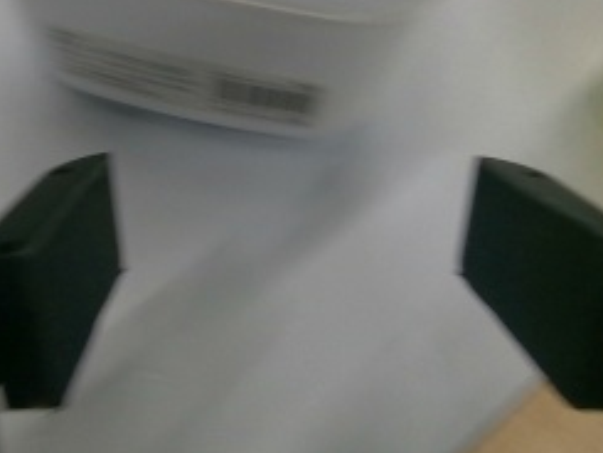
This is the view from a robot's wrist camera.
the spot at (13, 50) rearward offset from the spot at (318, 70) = 30mm
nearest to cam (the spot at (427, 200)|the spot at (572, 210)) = the spot at (572, 210)
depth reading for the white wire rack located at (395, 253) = no white wire rack in view
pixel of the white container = (227, 8)
